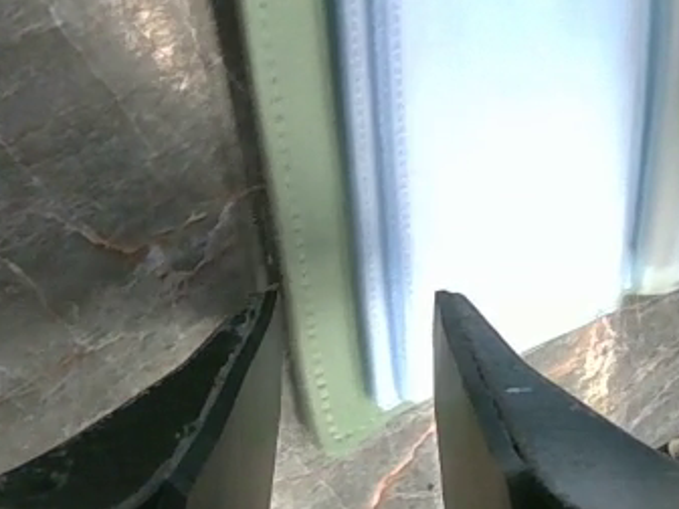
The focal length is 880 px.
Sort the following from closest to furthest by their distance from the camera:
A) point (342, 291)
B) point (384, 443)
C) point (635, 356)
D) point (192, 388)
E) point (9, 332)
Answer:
point (192, 388), point (9, 332), point (342, 291), point (384, 443), point (635, 356)

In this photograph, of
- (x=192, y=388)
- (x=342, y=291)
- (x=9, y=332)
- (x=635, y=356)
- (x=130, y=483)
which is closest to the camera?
(x=130, y=483)

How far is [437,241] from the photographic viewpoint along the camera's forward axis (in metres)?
0.165

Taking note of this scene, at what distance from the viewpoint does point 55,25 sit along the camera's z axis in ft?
0.385

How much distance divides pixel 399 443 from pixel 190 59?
0.323ft

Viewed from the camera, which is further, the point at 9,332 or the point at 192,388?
the point at 9,332

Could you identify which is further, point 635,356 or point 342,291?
point 635,356

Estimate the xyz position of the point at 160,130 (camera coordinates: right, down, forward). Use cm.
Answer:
(-2.7, -1.9, 13.1)

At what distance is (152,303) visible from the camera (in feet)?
0.473

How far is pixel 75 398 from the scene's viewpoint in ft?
0.474

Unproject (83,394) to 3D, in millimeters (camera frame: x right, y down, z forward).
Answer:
(-41, 23, 145)

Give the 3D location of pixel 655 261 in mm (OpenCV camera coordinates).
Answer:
(74, 2, 204)

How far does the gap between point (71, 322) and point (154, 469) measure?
0.065 meters

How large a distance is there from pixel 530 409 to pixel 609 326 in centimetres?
12.4

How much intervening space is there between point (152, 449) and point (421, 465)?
0.396ft

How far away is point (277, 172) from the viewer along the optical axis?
14.2 centimetres

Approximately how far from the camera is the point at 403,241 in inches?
6.34

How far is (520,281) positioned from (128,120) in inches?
3.58

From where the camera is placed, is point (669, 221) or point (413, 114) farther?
point (669, 221)

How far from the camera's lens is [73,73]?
4.78 inches

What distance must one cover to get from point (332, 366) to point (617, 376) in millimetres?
92

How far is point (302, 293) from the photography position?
0.508 feet

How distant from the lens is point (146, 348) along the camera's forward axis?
14.7 centimetres
